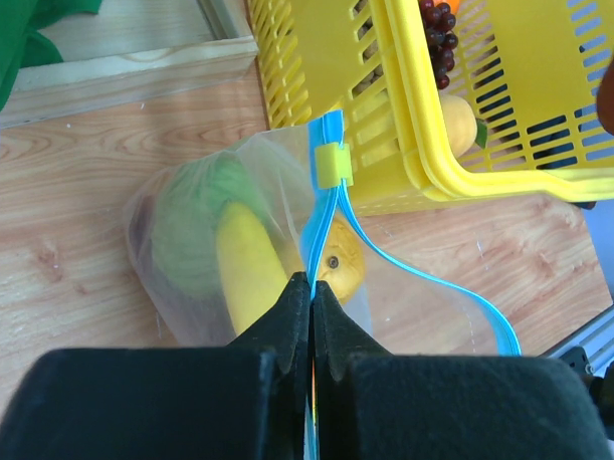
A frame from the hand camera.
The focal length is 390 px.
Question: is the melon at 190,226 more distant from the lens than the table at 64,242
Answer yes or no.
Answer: no

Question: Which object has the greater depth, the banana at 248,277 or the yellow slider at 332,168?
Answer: the banana

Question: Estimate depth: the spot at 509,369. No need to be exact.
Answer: 3 cm

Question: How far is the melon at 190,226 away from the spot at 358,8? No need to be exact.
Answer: 18 cm

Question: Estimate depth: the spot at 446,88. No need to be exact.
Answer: 52 cm

